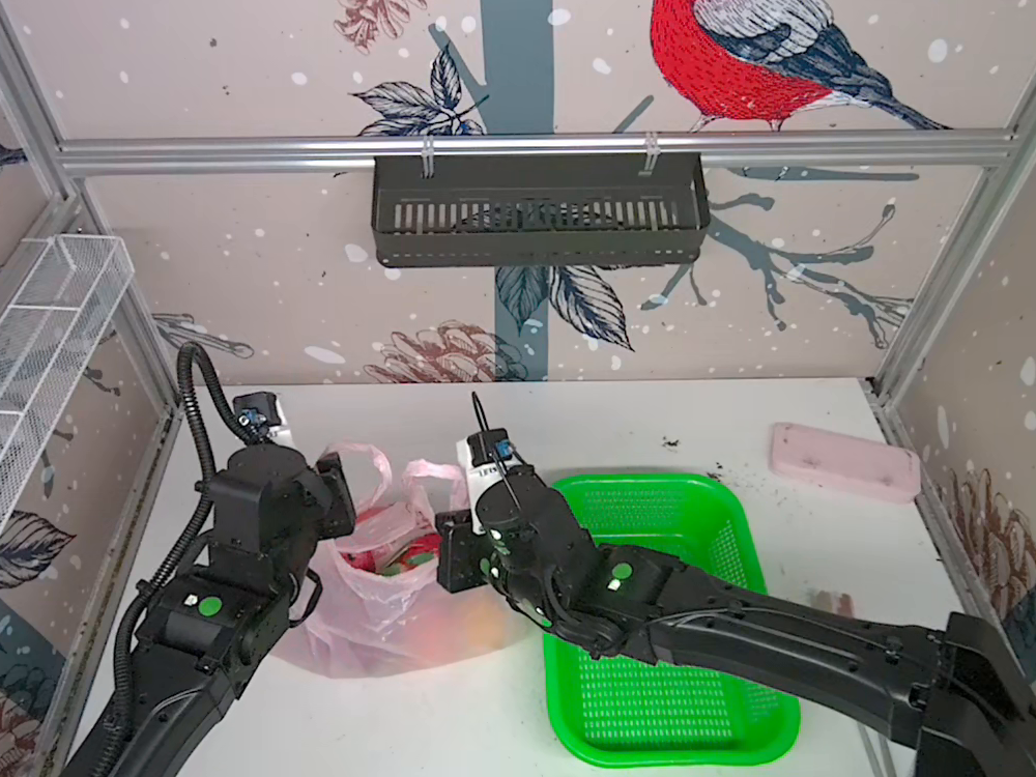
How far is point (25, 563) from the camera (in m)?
0.92
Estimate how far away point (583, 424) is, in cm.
120.1
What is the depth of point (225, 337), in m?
1.23
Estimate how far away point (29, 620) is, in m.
0.91
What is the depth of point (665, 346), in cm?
124.5
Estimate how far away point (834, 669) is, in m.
0.48
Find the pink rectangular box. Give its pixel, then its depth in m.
(862, 465), 1.108 m
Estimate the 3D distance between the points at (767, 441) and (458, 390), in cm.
50.6
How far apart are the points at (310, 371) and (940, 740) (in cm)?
104.0
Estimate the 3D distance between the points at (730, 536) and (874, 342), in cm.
51.5
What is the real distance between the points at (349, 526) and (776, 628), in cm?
37.0
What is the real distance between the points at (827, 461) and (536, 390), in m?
0.46
